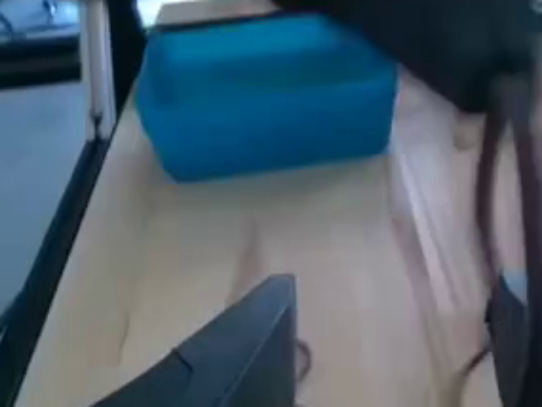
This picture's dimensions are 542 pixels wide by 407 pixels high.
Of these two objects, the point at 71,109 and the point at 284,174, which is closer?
the point at 284,174

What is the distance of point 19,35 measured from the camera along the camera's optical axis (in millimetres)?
649

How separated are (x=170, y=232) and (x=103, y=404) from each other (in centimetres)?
36.3

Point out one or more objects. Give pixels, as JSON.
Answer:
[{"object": "dark rubber band", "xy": [518, 261]}]

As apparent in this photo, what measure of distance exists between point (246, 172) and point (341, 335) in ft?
0.556

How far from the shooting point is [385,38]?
0.105m

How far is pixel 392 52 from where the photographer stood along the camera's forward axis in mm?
102

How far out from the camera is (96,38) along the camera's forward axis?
536 mm

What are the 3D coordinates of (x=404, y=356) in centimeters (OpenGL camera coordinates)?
(7.0, -8.0, -31.8)

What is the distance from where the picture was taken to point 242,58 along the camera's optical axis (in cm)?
52.8

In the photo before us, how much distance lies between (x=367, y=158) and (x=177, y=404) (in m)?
0.407

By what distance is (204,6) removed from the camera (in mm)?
717

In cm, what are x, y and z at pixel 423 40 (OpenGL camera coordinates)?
(2.3, 2.4, -9.0)

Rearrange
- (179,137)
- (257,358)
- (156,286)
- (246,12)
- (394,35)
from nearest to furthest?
(257,358)
(394,35)
(156,286)
(179,137)
(246,12)

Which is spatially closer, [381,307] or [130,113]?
[381,307]

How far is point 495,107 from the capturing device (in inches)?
3.21

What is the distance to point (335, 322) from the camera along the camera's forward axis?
343mm

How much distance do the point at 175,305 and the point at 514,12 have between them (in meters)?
0.316
